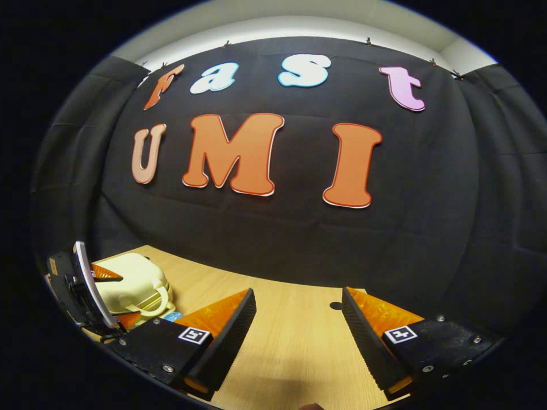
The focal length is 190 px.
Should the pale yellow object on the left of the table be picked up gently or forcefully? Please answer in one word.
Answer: Gently
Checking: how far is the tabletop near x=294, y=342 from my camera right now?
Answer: About 34.6 centimeters
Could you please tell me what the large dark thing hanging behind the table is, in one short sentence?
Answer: It is a black cloth backdrop.
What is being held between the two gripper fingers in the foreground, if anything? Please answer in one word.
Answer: Nothing
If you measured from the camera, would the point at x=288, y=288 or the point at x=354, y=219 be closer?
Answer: The point at x=354, y=219
